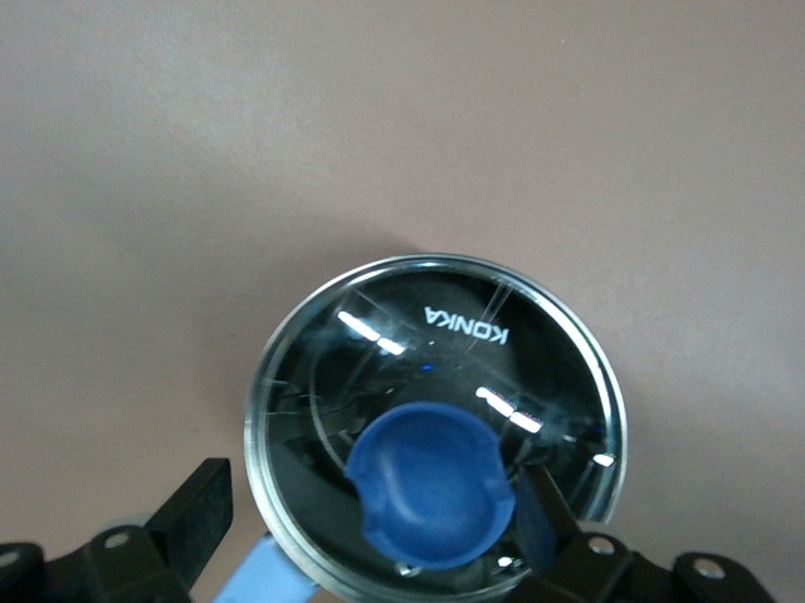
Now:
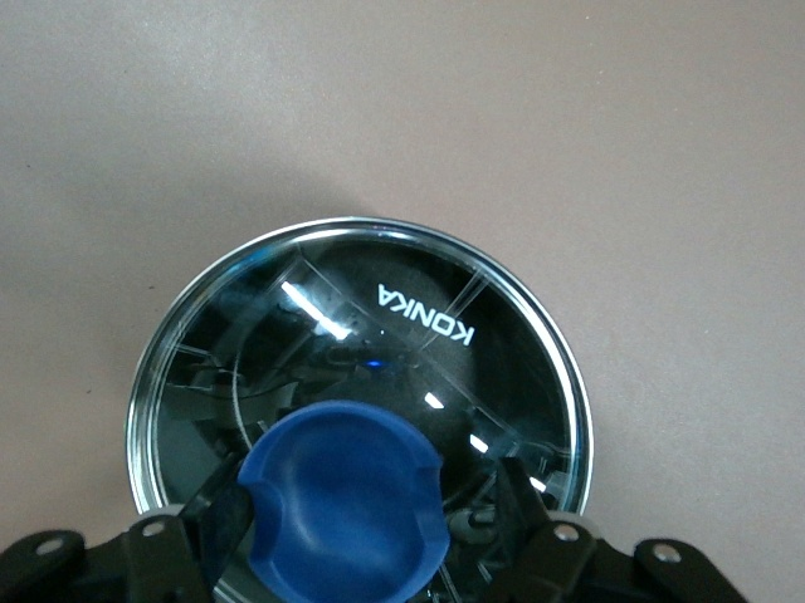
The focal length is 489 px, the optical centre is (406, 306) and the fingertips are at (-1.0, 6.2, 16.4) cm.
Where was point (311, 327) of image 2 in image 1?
[377, 349]
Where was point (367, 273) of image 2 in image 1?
[413, 297]
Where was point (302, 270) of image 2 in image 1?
[362, 305]
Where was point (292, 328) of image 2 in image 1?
[361, 352]
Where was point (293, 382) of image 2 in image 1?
[367, 396]
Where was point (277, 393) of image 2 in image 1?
[354, 406]
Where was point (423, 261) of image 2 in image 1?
[456, 278]
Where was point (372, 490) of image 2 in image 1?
[449, 468]
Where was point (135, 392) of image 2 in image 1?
[246, 424]
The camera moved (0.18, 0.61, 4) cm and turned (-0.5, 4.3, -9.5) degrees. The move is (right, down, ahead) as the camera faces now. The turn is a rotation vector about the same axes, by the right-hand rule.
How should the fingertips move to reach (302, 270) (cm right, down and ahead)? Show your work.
Same point in image 1: (362, 305)
Lens distortion: small
Corrected for the turn = (362, 305) rotated by (0.5, -4.3, 9.5) degrees = (326, 290)
Shift in x = 326 − 302 = 24 px
Pixels from centre = 326 − 406 = -80 px
Depth = (focal length × move right − pixels from centre × move ahead) ÷ shift = (489 × 0.18 − (-80) × 4) ÷ 24 = (88.02 − (-320)) ÷ 24 = 408.02 ÷ 24 = 17.0 cm
Right of the camera = (x − centre x) × depth ÷ focal length = (302 − 406) × 17.0 ÷ 489 = -3.6 cm
Down from the camera = (y − centre y) × depth ÷ focal length = (270 − 306) × 17.0 ÷ 489 = -1.3 cm
From the fingertips = (right, down, depth) − fingertips = (-3.6, -1.3, 17.0) − (-1.0, 6.2, 16.4) = (-2.6, -7.5, 0.6) cm
Between the fingers? no
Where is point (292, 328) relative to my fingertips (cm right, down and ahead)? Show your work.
Same point in image 1: (361, 352)
Lens distortion: small
Corrected for the turn = (361, 352) rotated by (0.5, -4.3, 9.5) degrees = (317, 337)
Shift in x = 317 − 292 = 25 px
Pixels from centre = 317 − 406 = -89 px
Depth = (focal length × move right − pixels from centre × move ahead) ÷ shift = (489 × 0.18 − (-89) × 4) ÷ 25 = (88.02 − (-356)) ÷ 25 = 444.02 ÷ 25 = 17.8 cm
Right of the camera = (x − centre x) × depth ÷ focal length = (292 − 406) × 17.8 ÷ 489 = -4.1 cm
Down from the camera = (y − centre y) × depth ÷ focal length = (328 − 306) × 17.8 ÷ 489 = 0.8 cm
From the fingertips = (right, down, depth) − fingertips = (-4.1, 0.8, 17.8) − (-1.0, 6.2, 16.4) = (-3.1, -5.4, 1.4) cm
Between the fingers? no
